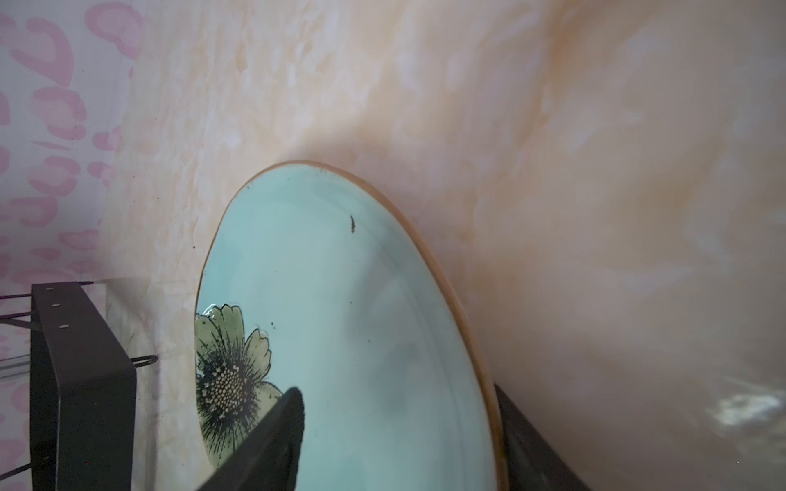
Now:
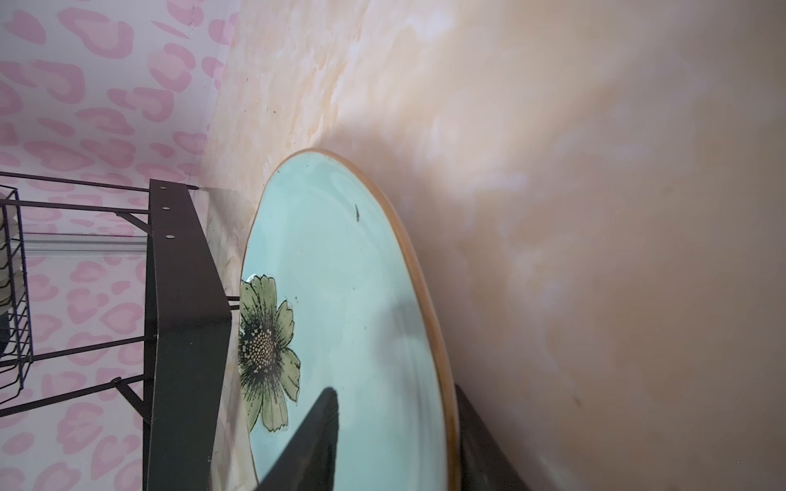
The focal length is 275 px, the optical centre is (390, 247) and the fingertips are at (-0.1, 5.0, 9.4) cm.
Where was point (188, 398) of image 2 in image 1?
[94, 463]
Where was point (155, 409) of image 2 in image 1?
[59, 481]
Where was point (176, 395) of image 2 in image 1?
[81, 461]
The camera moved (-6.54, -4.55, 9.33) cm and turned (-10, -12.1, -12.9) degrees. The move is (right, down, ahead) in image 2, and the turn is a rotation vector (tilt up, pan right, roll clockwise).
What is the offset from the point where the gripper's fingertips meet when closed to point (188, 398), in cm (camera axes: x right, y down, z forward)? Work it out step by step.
Match in image 1: (94, 463)
Lens distortion: small
With the camera's turn undone = (94, 463) rotated by (10, 12.1, 12.9) degrees = (190, 320)
Disparity in y = 320 − 398 = -78 px
Pixels from centre = 320 − 247 = 73 px
Depth = (focal length × move down − pixels from centre × move ahead) ÷ disparity = (275 × (-4.55) − 73 × 9.33) ÷ (-78) = (-1251.25 − 681.09) ÷ (-78) = -1932.34 ÷ (-78) = 24.8 cm
Right of the camera ≈ -18.3 cm
Down from the camera ≈ 12.9 cm
Offset = (right, down, depth) − fingertips = (-18.3, 12.9, 24.8) − (-0.1, 5.0, 9.4) = (-18.2, 7.9, 15.4) cm
Between the fingers? no
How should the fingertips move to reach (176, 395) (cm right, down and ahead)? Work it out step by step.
Match in image 1: (81, 461)
Lens distortion: small
With the camera's turn undone = (81, 461) rotated by (10, 12.1, 12.9) degrees = (182, 316)
Disparity in y = 316 − 395 = -79 px
Pixels from centre = 316 − 247 = 69 px
Depth = (focal length × move down − pixels from centre × move ahead) ÷ disparity = (275 × (-4.55) − 69 × 9.33) ÷ (-79) = (-1251.25 − 643.77) ÷ (-79) = -1895.02 ÷ (-79) = 24.0 cm
Right of the camera ≈ -18.8 cm
Down from the camera ≈ 12.2 cm
Offset = (right, down, depth) − fingertips = (-18.8, 12.2, 24.0) − (-0.1, 5.0, 9.4) = (-18.7, 7.2, 14.6) cm
Between the fingers? no
